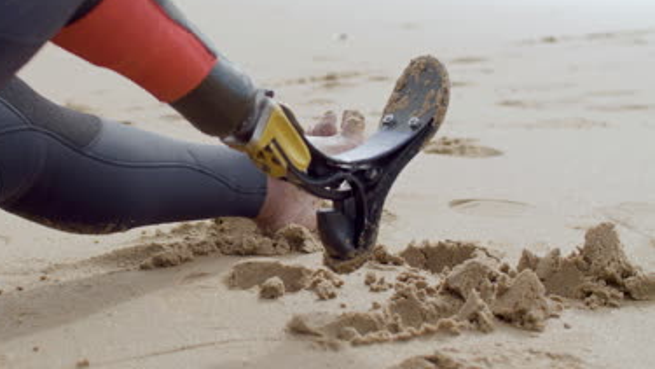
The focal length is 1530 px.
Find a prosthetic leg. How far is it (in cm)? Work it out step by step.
Location: (257, 114)
Edges: (82, 16), (393, 181)
Apparent span = √((393 − 82)² + (181 − 16)²) = 352 px
Actual span ≈ 34.7 cm
Depth = focal length × actual span ÷ apparent span = 1530 × 34.7 ÷ 352 = 150.8 cm
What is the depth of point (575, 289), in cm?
163.2
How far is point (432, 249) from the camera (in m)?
1.807
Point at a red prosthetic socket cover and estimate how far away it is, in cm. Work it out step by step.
Location: (138, 42)
Edges: (86, 14), (205, 76)
Apparent span = √((205 − 86)² + (76 − 14)²) = 134 px
Actual span ≈ 12.5 cm
Depth = focal length × actual span ÷ apparent span = 1530 × 12.5 ÷ 134 = 142.7 cm
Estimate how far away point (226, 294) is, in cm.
167.4
